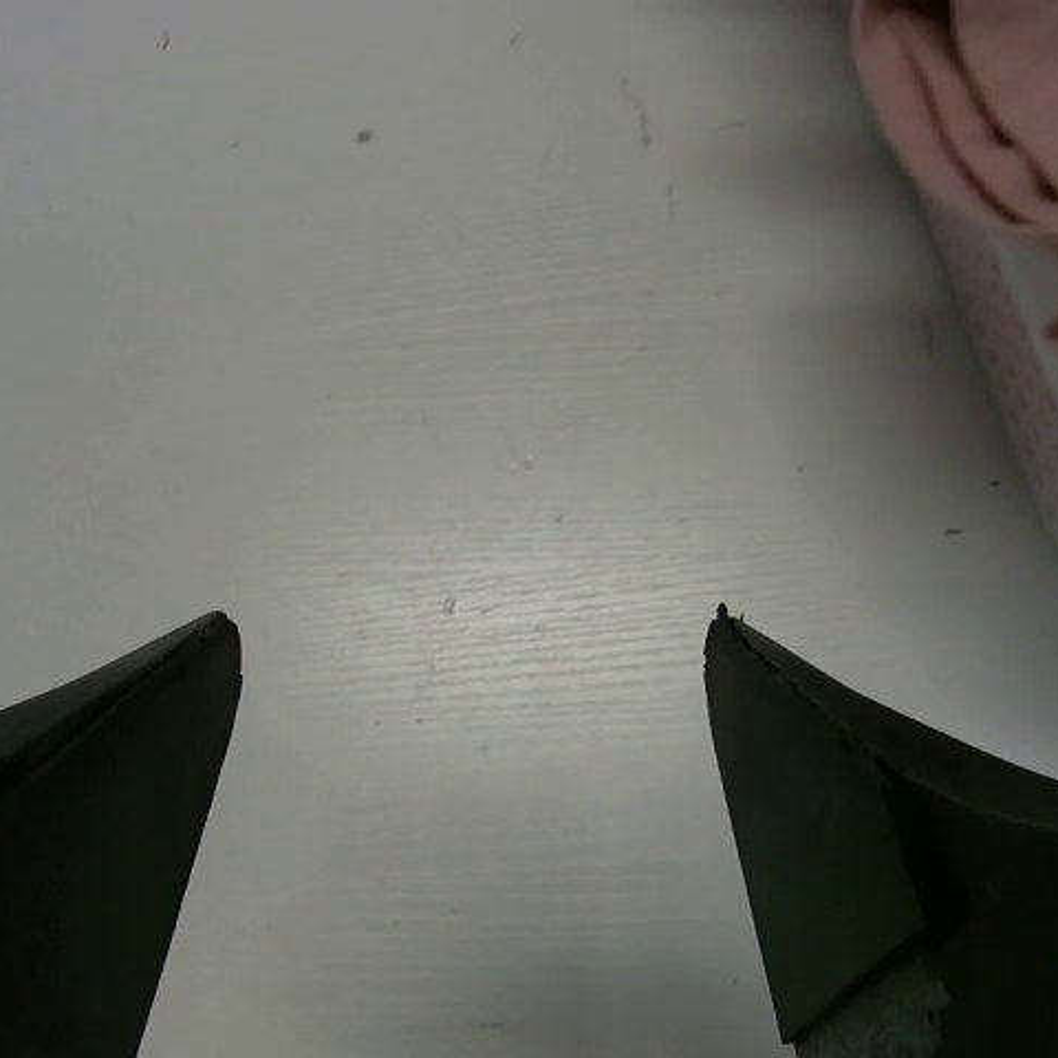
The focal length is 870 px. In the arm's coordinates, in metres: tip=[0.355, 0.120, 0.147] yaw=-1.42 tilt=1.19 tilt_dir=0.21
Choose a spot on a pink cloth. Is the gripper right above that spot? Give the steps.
Pink cloth: pixel (1052, 120)
Going straight down, the gripper lands at: (553, 715)
Gap right in the picture ≈ 0.124 m
Gap up in the picture ≈ 0.119 m
Picture right, in the arm's axes = (cos(yaw), sin(yaw)) = (cos(-1.42), sin(-1.42)) = (0.150, -0.989)
Picture up, in the arm's axes = (-sin(yaw), cos(yaw)) = (0.989, 0.150)
Move = gap right × picture right + gap up × picture up = 0.124 × (0.150, -0.989) + 0.119 × (0.989, 0.150) = (0.136, -0.105) m
Target = tip + move = (0.355, 0.120) + (0.136, -0.105) = (0.491, 0.015) m
Distance to move = √(0.136² + (-0.105)²) = 0.172 m
Lined up (within 0.02 m)? 0.172 ≥ 0.02, so no
